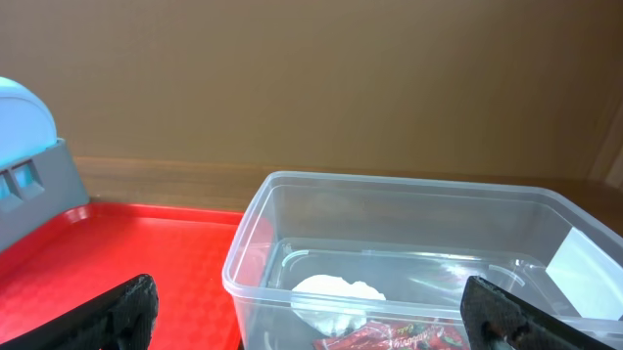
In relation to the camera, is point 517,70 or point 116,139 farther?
point 116,139

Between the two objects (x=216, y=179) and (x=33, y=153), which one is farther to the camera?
(x=216, y=179)

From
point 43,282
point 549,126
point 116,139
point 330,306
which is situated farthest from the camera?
point 116,139

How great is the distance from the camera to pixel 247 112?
588mm

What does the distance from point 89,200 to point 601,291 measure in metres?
0.63

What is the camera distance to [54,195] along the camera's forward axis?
1.382ft

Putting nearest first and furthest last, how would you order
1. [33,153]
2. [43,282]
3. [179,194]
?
[43,282], [33,153], [179,194]

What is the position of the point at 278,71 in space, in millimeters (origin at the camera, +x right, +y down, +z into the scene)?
(-57, -180, 553)

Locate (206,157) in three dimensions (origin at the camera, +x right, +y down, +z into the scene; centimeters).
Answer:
(-21.0, -3.4, 63.4)

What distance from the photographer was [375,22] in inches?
20.01

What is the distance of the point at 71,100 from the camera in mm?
598

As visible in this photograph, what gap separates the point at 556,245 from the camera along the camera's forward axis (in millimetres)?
329

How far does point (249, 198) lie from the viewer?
50.1 cm

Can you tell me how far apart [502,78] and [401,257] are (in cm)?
37.1

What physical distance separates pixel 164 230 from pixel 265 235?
7.03 inches

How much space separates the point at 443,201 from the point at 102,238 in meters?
0.42

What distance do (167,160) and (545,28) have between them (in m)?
0.70

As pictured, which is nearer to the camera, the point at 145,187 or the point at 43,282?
the point at 43,282

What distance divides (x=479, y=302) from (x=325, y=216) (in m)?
0.29

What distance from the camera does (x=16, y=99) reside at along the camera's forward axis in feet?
1.17

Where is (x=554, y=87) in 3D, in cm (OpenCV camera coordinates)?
(41.1, -14.8, 53.3)

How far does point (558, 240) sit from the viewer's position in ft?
1.07

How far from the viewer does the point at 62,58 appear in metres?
0.56
